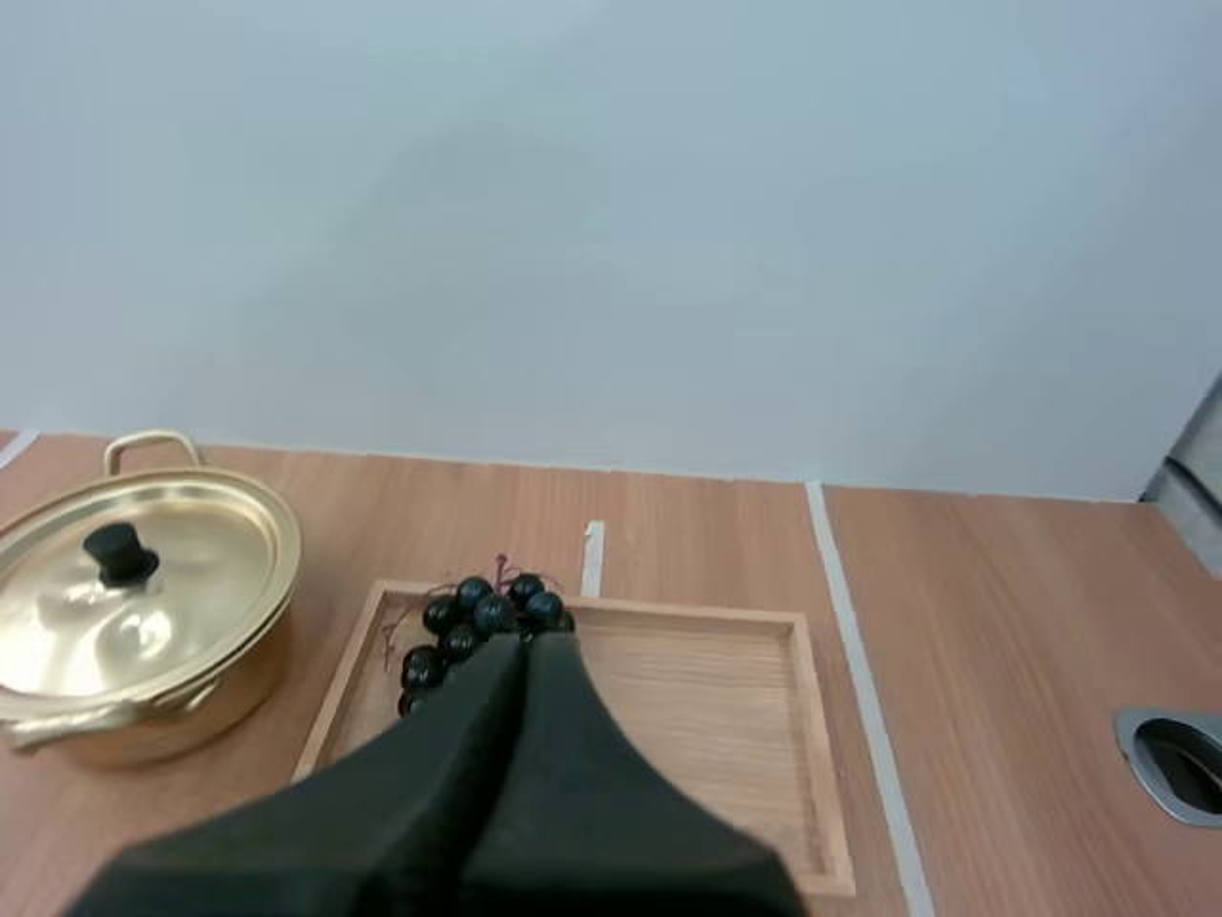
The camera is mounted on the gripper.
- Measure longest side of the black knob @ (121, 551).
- 0.033 meters
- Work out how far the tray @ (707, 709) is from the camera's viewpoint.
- 0.404 meters
